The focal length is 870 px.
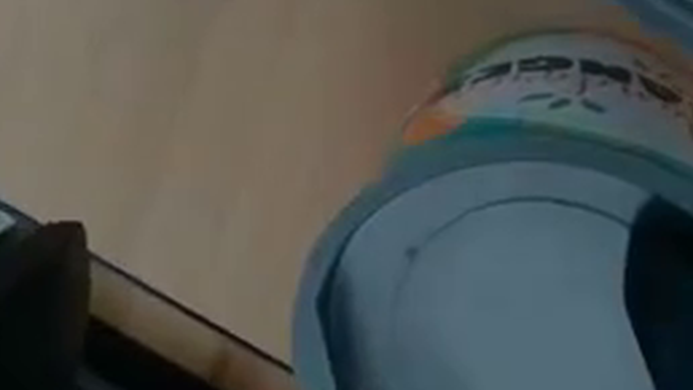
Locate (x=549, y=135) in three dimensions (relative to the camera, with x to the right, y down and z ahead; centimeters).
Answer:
(2.5, -0.7, 10.9)

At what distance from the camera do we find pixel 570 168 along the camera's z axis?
0.345ft

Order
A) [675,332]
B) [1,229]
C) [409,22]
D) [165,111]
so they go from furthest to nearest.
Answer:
1. [1,229]
2. [165,111]
3. [409,22]
4. [675,332]

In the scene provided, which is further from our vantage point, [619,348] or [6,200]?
[6,200]

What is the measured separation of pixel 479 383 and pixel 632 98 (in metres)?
0.046

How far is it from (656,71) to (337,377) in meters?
0.072

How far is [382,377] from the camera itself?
0.121 meters

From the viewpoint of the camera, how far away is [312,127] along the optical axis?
170mm

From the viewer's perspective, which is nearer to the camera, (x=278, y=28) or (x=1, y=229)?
(x=278, y=28)

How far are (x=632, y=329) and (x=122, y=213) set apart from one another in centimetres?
11.5

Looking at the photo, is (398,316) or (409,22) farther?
(409,22)

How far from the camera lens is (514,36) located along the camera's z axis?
0.152m

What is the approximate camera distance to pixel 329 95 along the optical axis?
166mm

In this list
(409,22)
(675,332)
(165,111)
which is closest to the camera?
(675,332)

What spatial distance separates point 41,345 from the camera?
0.088 metres

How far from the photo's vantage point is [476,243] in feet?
0.368

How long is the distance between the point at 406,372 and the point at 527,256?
0.023 meters

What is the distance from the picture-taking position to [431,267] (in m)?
0.114

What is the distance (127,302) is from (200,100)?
0.092 metres

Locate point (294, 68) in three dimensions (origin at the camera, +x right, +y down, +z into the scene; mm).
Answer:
(-10, -24, 166)

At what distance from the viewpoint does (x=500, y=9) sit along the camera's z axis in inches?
5.95

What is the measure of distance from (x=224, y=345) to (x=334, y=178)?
0.088 meters

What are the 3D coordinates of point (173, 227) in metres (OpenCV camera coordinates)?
(-0.037, 0.007, 0.187)
